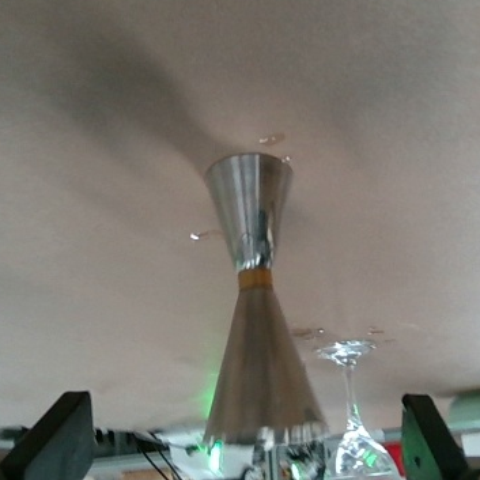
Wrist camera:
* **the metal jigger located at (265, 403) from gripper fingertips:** 1.3 cm
